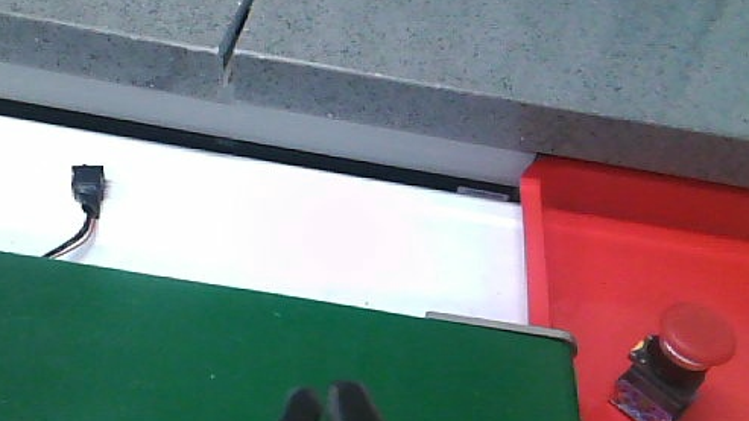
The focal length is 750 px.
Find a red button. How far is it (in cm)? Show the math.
Position in the image: (696, 335)
Endpoints: (660, 336), (734, 336)
Apparent span = 734 - 660 = 74 px
Actual span ≈ 3.7 cm
Distance = focal length · actual span / apparent span = 750 · 3.7 / 74 = 37.5 cm
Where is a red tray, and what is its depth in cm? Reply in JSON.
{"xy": [625, 243], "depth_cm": 53.2}
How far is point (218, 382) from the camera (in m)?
0.350
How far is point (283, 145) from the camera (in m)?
0.557
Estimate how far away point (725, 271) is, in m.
0.522
